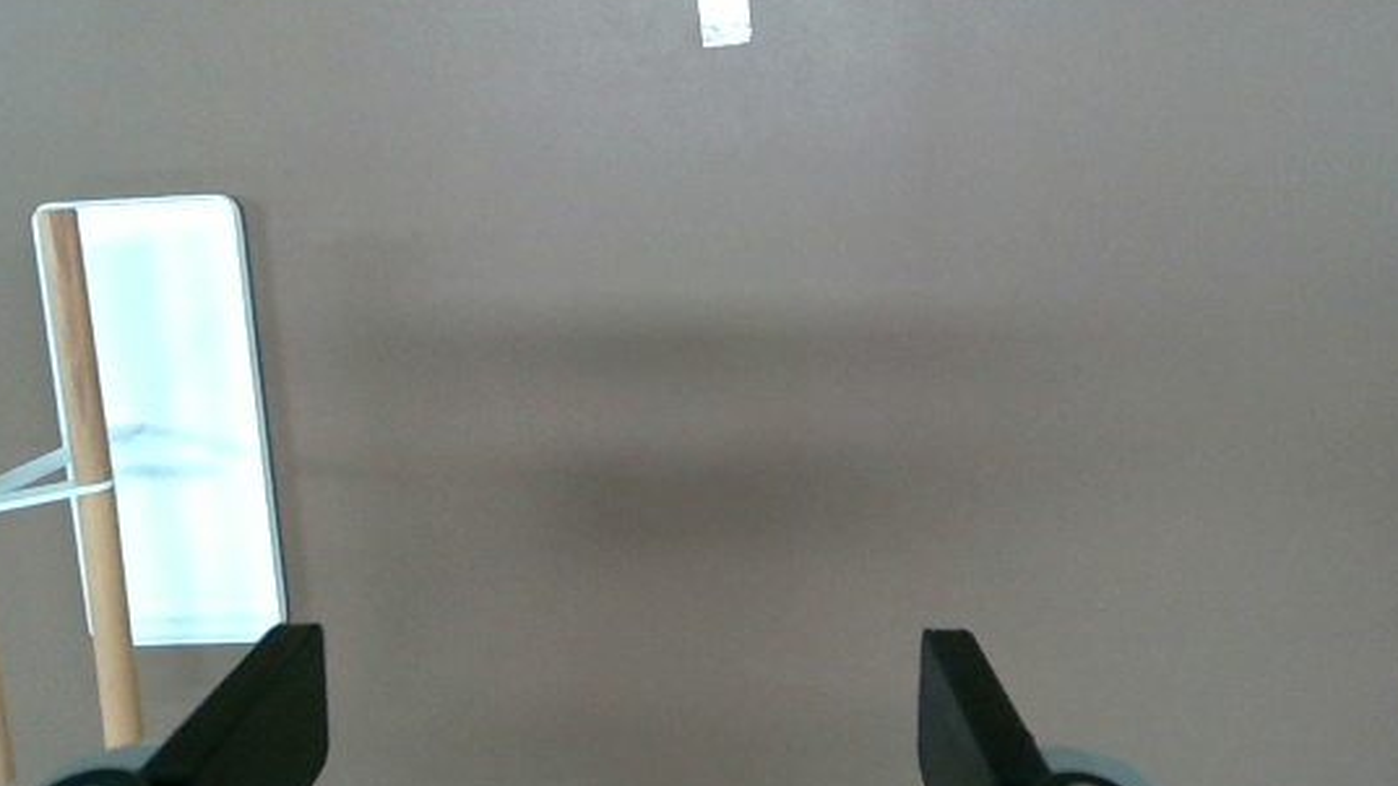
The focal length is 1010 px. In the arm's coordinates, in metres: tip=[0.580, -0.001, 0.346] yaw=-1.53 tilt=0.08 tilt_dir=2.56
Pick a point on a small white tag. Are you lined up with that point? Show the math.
Small white tag: at (727, 16)
Where the gripper would land: (703, 283)
Error right in the image: about 0.015 m
Error up in the image: about 0.132 m
Image right, in the arm's axes = (cos(yaw), sin(yaw)) = (cos(-1.53), sin(-1.53)) = (0.041, -0.999)
Image up, in the arm's axes = (-sin(yaw), cos(yaw)) = (0.999, 0.041)
Move = error right * image right + error up * image up = 0.015 * (0.041, -0.999) + 0.132 * (0.999, 0.041) = (0.132, -0.010) m
Goal = tip + move = (0.580, -0.001) + (0.132, -0.010) = (0.712, -0.011) m
Distance to move = sqrt(0.132^2 + (-0.010)^2) = 0.132 m
Lined up (within 0.02 m)? 0.132 >= 0.02, so no
